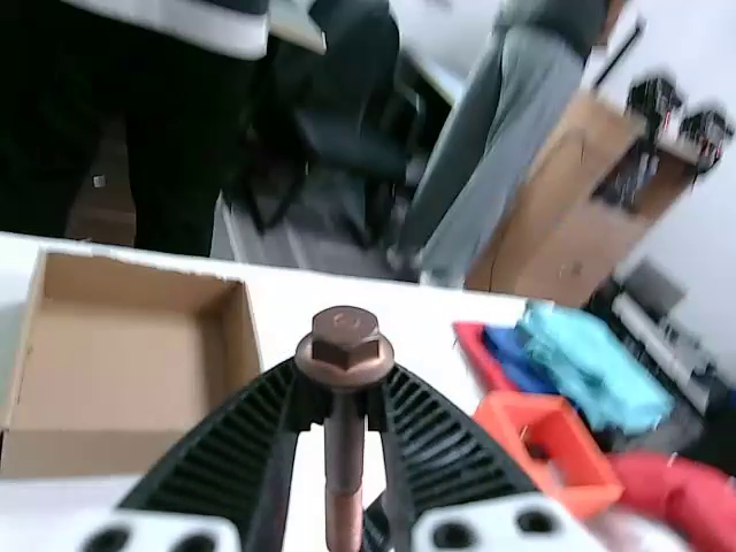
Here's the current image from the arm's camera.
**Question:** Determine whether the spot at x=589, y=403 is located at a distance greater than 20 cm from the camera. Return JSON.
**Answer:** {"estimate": true}

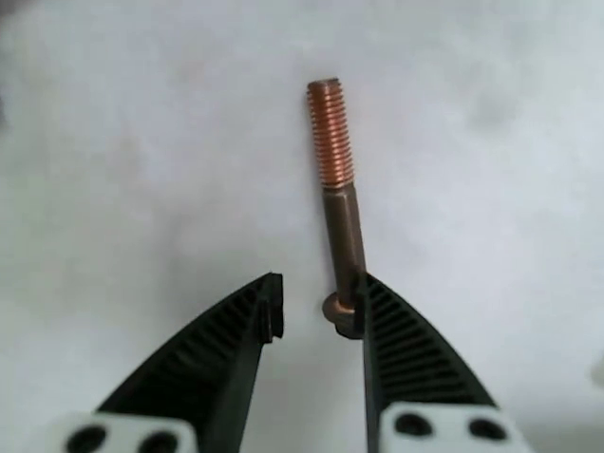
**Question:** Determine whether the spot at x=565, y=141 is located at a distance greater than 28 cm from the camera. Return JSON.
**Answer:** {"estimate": false}

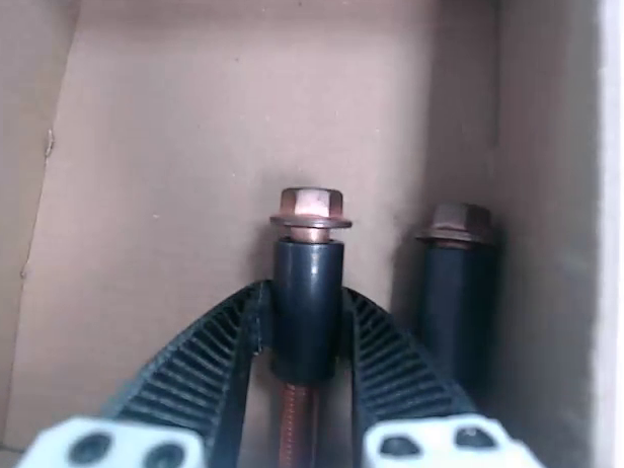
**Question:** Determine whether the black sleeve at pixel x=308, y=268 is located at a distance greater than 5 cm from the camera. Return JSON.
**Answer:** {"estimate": true}

